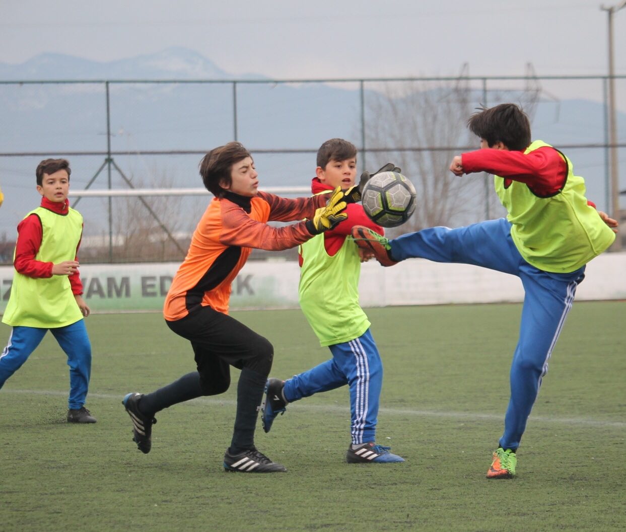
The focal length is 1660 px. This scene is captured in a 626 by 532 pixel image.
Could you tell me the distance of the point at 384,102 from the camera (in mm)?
41002

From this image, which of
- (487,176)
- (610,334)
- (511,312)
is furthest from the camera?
(487,176)

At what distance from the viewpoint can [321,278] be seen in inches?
336

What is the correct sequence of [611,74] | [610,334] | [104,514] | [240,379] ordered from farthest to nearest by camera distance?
[611,74]
[610,334]
[240,379]
[104,514]

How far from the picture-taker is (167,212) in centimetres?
3353

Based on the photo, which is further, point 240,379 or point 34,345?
point 34,345

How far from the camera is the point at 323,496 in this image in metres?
6.88

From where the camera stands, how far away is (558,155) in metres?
7.18

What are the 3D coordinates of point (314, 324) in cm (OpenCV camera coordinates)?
(1, 30, 857)

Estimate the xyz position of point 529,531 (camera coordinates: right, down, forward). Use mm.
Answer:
(761, 936, 5850)

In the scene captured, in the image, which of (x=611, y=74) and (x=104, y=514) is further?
(x=611, y=74)

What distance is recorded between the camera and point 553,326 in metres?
7.56

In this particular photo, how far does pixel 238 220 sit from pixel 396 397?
175 inches

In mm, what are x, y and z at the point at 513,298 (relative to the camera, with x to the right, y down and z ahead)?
(3610, 588, 29853)

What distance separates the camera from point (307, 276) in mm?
8673

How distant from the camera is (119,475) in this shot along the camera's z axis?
766 centimetres

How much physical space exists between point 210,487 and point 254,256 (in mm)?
24862

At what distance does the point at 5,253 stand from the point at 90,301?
320cm

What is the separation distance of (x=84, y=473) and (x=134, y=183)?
27480 mm

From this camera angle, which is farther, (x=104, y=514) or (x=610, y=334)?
(x=610, y=334)

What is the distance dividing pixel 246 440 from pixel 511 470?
130 cm

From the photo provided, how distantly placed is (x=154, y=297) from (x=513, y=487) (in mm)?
22285

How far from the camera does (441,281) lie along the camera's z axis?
97.8ft
